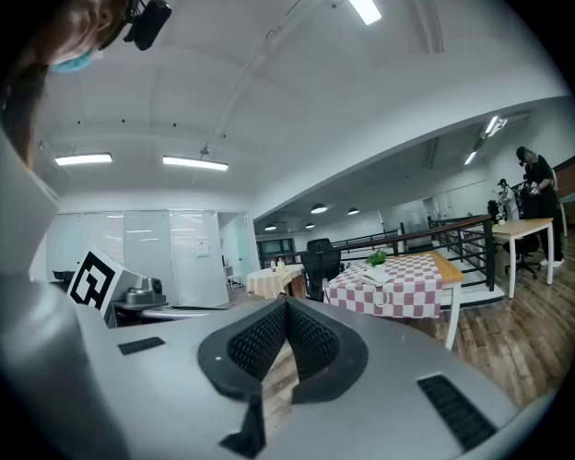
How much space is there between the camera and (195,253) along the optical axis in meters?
2.833

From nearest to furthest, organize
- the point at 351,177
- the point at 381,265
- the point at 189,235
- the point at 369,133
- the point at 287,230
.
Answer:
the point at 381,265 < the point at 369,133 < the point at 189,235 < the point at 351,177 < the point at 287,230

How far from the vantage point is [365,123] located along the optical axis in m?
1.671

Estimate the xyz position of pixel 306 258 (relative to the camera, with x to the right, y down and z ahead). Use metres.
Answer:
(0.241, 0.365, 1.744)

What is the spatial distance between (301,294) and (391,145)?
106.44 inches

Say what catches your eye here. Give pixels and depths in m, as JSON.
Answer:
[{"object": "telephone", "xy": [373, 275], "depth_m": 0.853}]

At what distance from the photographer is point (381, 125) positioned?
1.491 meters

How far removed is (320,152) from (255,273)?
2.487m

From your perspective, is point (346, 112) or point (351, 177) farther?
point (351, 177)

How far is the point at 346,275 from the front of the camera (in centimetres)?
124.1

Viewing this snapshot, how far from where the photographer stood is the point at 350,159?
1.900 m

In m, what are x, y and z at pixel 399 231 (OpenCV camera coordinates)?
(4.942, 0.080, 5.187)

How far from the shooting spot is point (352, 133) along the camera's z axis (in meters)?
1.842

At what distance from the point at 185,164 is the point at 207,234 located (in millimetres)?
1677

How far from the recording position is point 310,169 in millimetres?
2516

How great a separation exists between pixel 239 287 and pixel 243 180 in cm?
357.5

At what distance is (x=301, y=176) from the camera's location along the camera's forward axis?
105.69 inches

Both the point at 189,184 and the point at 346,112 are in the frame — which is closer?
the point at 346,112
